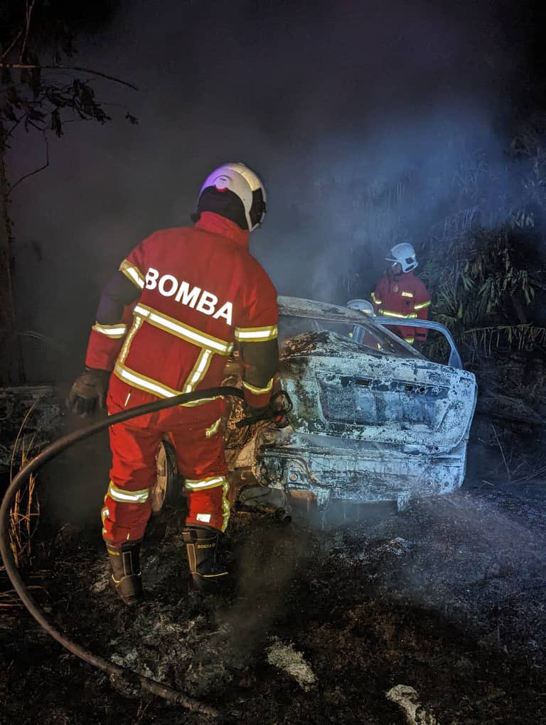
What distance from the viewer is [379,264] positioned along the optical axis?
960cm

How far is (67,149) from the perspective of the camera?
24.2ft

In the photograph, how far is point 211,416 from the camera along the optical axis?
234cm

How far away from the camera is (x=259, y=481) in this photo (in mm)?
2734

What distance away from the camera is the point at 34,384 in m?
3.94

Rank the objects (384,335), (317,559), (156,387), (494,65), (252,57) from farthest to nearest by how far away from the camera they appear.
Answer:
(252,57) > (494,65) > (384,335) > (317,559) > (156,387)

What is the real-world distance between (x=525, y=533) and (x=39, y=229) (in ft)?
25.4

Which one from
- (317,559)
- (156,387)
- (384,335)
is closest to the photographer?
(156,387)

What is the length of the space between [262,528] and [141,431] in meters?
1.29

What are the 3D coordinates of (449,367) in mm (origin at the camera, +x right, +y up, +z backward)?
(1147, -35, -2941)

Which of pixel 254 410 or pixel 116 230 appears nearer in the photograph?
pixel 254 410

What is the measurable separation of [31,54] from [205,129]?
587 cm

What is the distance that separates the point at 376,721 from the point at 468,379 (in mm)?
2014

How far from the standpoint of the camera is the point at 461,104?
22.0 feet

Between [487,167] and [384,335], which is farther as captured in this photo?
[487,167]

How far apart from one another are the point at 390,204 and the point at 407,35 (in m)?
2.53

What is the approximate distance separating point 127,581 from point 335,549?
1.27 meters

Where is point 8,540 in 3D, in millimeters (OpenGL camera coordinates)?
(-1209, -815, -2074)

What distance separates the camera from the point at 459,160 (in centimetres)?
674

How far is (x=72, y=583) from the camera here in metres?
2.39

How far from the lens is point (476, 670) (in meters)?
1.94

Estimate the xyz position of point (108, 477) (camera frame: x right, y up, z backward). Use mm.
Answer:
(-1415, -987, -3896)

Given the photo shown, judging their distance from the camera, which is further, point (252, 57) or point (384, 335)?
point (252, 57)
